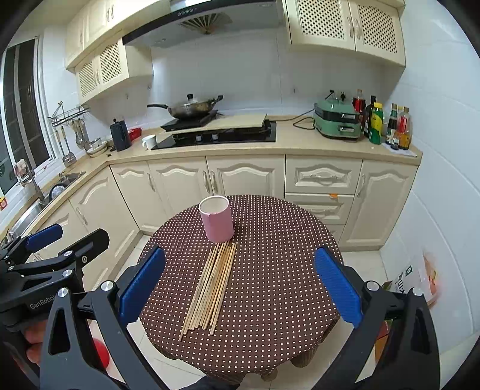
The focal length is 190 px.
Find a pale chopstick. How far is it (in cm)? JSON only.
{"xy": [232, 255], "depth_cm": 46.1}
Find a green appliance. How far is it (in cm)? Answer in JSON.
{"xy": [335, 118], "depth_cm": 79.4}
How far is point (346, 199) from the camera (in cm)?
90.0
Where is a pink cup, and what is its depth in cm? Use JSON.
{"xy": [217, 225], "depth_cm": 46.4}
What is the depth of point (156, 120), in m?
1.45
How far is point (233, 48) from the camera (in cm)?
100.4
